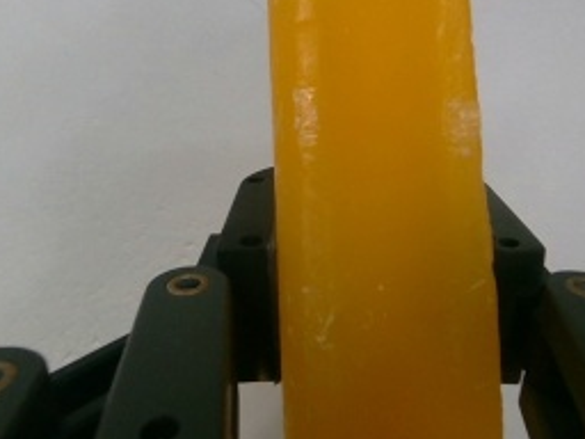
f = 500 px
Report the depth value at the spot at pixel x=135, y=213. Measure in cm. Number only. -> 16.8
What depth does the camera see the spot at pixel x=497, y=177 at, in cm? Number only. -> 16.7
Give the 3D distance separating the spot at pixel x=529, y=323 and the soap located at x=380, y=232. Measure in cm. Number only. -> 3.1
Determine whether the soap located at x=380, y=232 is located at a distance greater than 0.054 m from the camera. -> Yes.
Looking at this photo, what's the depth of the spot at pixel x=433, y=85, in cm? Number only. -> 7.7
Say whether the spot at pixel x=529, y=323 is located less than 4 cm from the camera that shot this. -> No.
